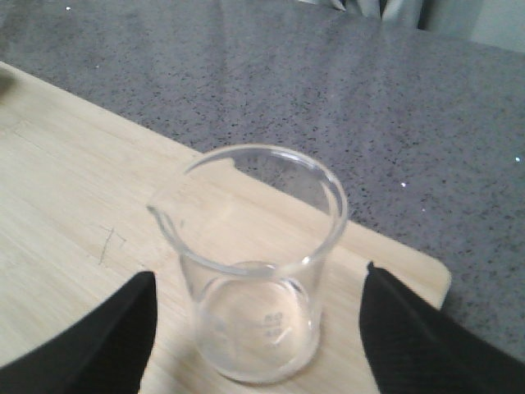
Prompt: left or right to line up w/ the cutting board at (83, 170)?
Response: To bring the tool in line with the cutting board, nudge it left.

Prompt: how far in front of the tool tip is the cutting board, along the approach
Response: Depth-wise, along the approach, the cutting board lies in front of the fingers by 4.0 inches.

